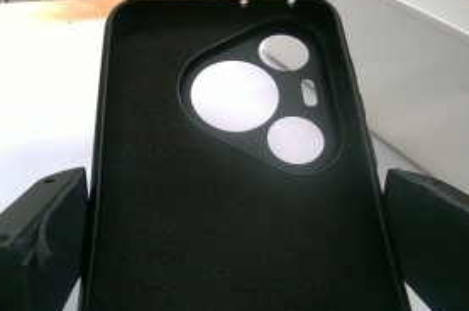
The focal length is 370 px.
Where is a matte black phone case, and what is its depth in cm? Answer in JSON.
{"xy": [242, 284], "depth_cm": 8.6}
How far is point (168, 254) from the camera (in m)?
0.09
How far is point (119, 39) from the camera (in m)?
0.11
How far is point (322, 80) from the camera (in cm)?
10.6
